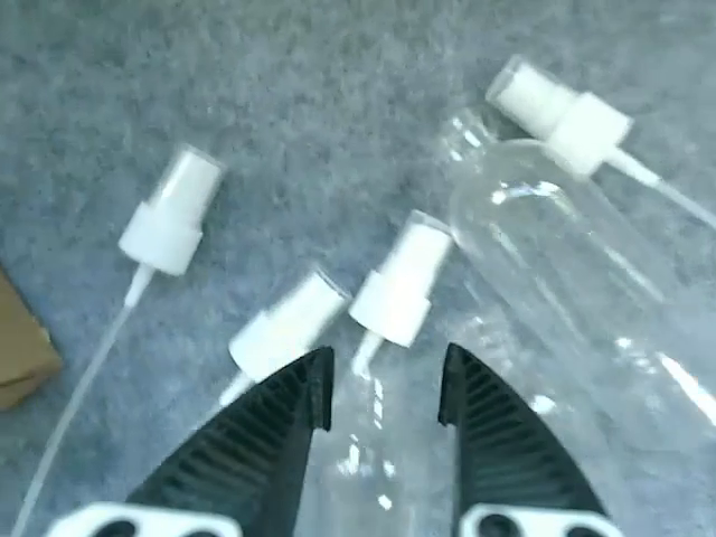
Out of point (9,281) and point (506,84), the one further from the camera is point (9,281).
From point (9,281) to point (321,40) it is 14.7 cm.
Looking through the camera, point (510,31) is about 16.9 cm away.
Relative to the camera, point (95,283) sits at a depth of 18.8 cm.
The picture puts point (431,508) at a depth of 17.9 cm.
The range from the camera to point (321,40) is 17.5 cm.
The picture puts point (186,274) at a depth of 18.5 cm.
